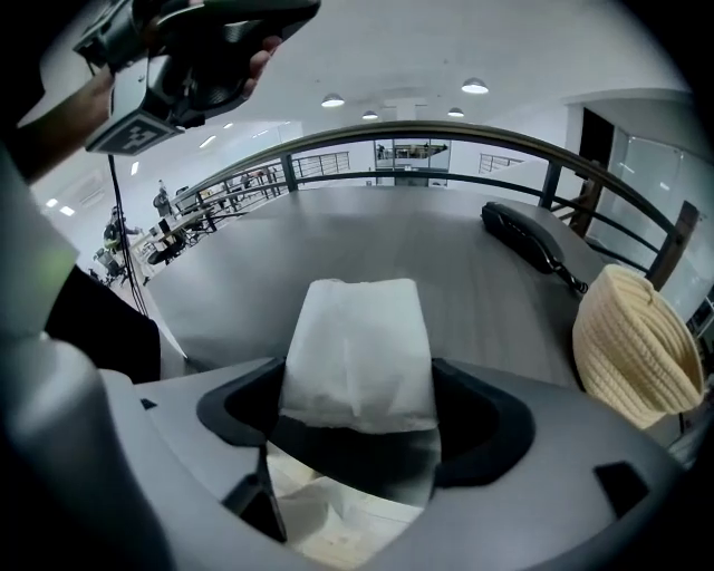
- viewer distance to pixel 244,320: 0.190 m
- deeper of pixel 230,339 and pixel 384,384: Pixel 230,339
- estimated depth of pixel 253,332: 0.175 m
